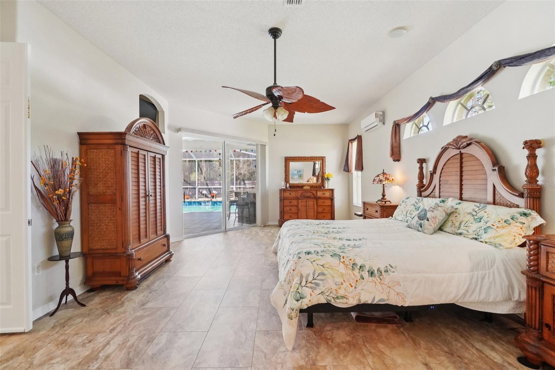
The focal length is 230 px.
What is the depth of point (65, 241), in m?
2.25
